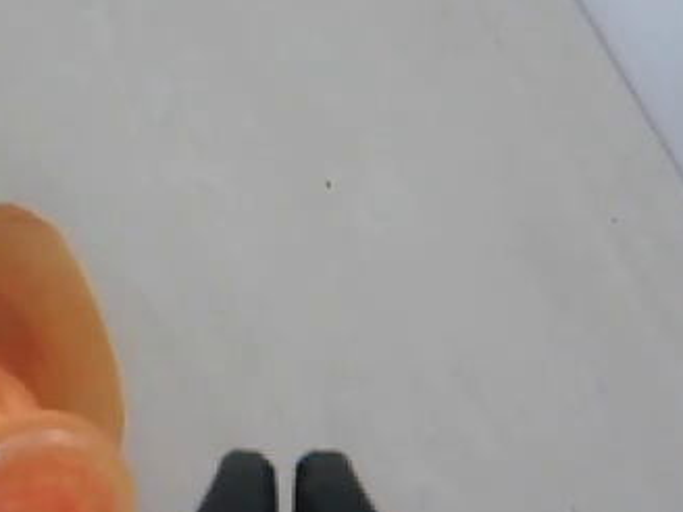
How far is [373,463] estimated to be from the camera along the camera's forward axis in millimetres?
432

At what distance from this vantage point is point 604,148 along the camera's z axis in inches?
20.43

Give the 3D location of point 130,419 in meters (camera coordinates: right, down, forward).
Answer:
(-0.083, 0.064, 0.400)

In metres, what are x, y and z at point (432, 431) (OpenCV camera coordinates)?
(0.039, 0.076, 0.445)

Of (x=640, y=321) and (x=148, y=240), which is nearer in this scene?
(x=148, y=240)

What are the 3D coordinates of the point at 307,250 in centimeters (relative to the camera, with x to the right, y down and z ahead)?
(-1.5, -0.2, 44.9)

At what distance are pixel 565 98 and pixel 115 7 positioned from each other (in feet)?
0.740

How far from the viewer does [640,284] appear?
1.652ft

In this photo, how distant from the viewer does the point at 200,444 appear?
408 mm

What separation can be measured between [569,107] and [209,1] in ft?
0.614

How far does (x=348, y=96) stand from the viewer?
1.566 ft

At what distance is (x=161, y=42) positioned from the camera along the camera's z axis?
447 mm

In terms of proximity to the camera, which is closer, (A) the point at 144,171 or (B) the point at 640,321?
(A) the point at 144,171

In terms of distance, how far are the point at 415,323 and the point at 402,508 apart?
80 mm

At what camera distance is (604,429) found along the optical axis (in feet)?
1.556

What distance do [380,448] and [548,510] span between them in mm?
82

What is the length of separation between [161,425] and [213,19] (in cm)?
18.3

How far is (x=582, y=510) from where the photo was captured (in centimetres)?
45.9

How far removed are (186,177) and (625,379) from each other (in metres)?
0.224

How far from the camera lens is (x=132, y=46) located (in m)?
0.441

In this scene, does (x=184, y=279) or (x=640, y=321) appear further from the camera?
(x=640, y=321)
